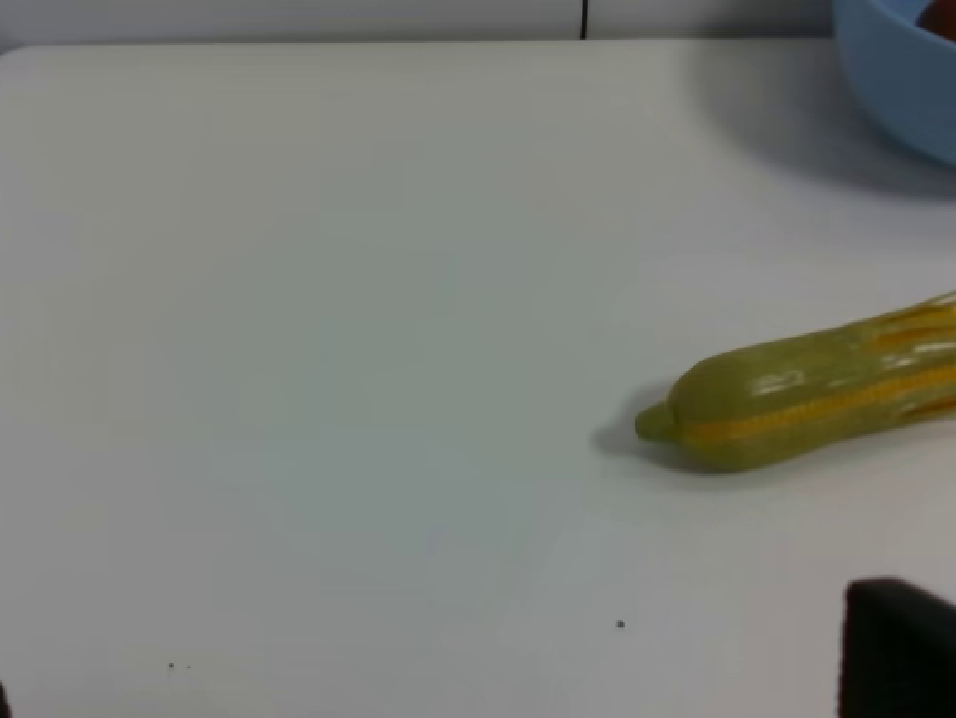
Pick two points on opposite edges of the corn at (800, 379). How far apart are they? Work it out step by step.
Physical size ≈ 4.0 cm
Edge pixels: (789, 338), (818, 446)
Size in the image = √((818 - 789)² + (446 - 338)²) = 112 px
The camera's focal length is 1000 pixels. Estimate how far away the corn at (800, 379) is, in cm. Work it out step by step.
Depth = focal length × physical size / size in the image = 1000 × 4.0 / 112 = 35.7 cm
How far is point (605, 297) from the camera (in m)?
0.452
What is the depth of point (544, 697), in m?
0.329
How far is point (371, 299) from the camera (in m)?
0.456
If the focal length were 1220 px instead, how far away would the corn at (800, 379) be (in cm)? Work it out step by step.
Depth = focal length × physical size / size in the image = 1220 × 4.0 / 112 = 43.6 cm
